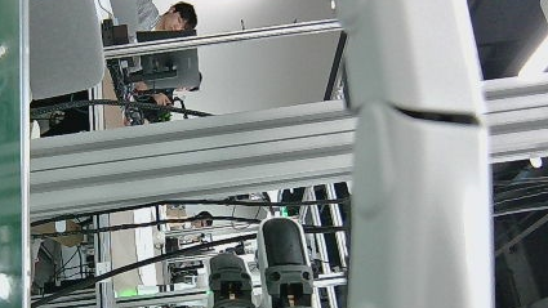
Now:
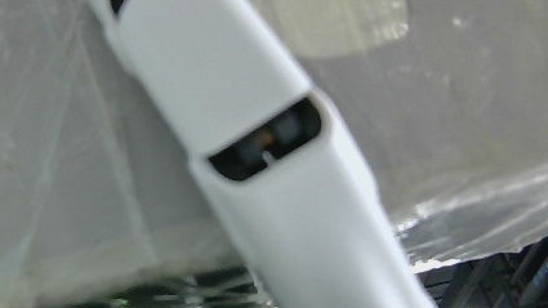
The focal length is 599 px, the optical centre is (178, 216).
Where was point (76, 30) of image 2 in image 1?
out of view
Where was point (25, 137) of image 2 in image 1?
out of view
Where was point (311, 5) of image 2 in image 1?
out of view
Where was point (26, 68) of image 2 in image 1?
out of view
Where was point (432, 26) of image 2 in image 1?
out of view
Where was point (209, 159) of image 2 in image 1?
moved
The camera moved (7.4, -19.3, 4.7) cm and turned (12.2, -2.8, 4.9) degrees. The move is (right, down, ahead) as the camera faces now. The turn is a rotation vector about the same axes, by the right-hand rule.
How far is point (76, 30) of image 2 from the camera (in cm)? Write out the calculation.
Match in image 1: out of view, so can't triangulate
Depth ≈ 10.4 cm
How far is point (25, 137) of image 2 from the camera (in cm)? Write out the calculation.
Match in image 1: out of view, so can't triangulate
Depth ≈ 10.1 cm
